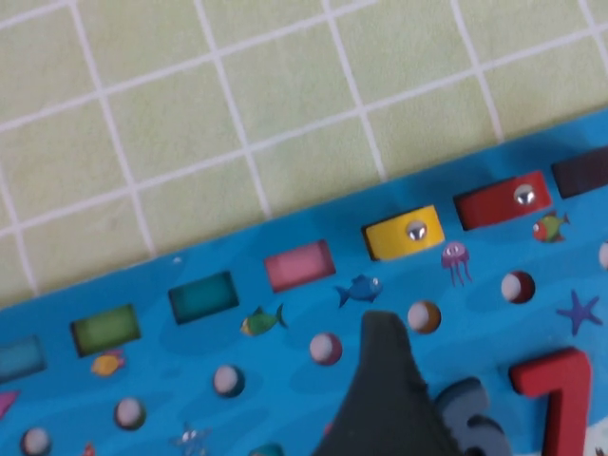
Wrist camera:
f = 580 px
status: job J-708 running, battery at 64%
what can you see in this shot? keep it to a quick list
sea-themed puzzle board, coloured blocks, number piece, grid-patterned surface, blurry dark gripper part

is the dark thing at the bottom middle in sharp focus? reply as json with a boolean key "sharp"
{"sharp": false}

the depth at the spot at x=296, y=155 (cm)? Use a full sentence.
From the lens, the spot at x=296, y=155 is about 23.1 cm away.

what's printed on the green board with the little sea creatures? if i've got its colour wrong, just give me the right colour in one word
blue

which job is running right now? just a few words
job J-708

